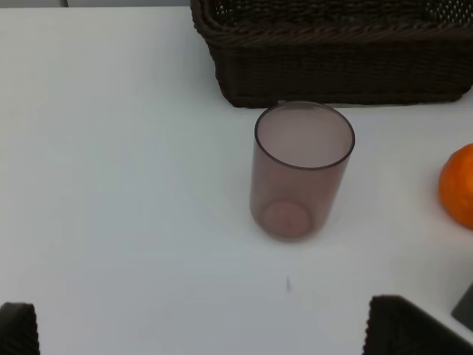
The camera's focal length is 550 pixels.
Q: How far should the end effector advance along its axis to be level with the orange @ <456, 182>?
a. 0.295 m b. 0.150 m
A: a
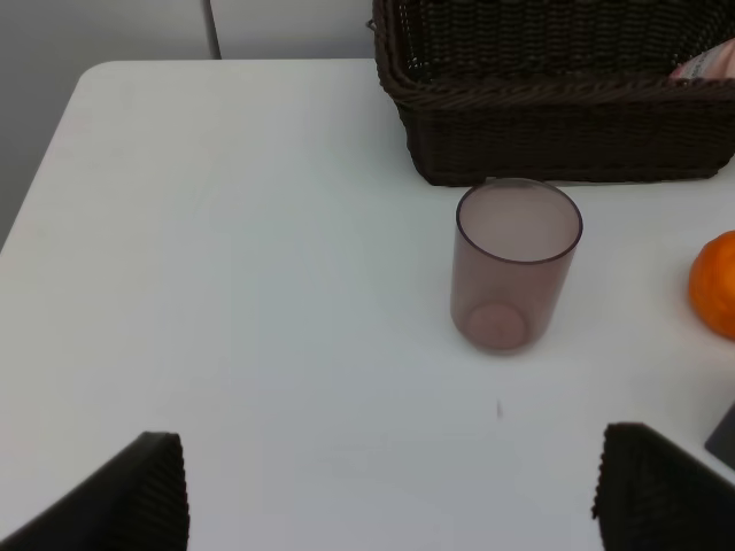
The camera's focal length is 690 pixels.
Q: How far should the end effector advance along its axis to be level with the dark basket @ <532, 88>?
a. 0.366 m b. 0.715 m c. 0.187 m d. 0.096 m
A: a
